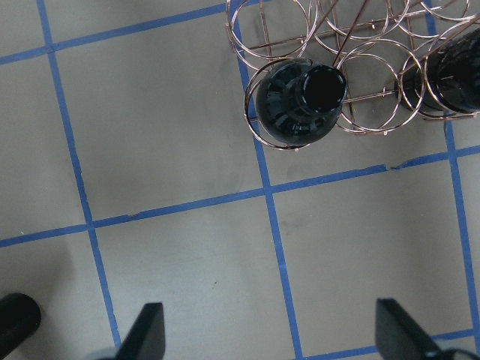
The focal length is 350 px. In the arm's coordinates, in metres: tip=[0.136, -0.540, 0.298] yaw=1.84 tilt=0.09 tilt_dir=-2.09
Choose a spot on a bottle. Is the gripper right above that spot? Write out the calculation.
Bottle: pixel (302, 93)
Spot straight below the gripper: (265, 216)
Gap right in the image ≈ 0.022 m
Gap up in the image ≈ 0.105 m
Image right, in the arm's axes = (cos(yaw), sin(yaw)) = (cos(1.84), sin(1.84)) = (-0.266, 0.964)
Image up, in the arm's axes = (-sin(yaw), cos(yaw)) = (-0.964, -0.266)
Move = gap right × image right + gap up × image up = 0.022 × (-0.266, 0.964) + 0.105 × (-0.964, -0.266) = (-0.107, -0.007) m
New position = tip + move = (0.136, -0.540) + (-0.107, -0.007) = (0.029, -0.547) m
Distance to move = √((-0.107)² + (-0.007)²) = 0.107 m
Lined up (within 0.02 m)? 0.107 ≥ 0.02, so no
